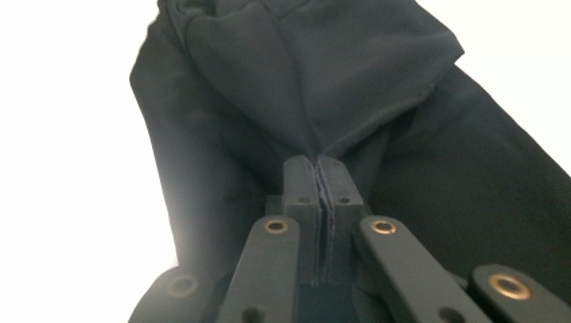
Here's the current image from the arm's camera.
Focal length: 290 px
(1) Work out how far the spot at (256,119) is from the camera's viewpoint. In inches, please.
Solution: 6.7 inches.
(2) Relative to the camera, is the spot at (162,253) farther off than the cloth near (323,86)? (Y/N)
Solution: N.
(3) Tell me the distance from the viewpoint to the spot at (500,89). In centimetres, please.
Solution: 20.0 centimetres.
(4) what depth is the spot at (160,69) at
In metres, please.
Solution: 0.194 metres.
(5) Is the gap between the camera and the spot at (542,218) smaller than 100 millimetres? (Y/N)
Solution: N.
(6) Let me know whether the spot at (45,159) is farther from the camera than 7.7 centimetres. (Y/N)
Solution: Y.
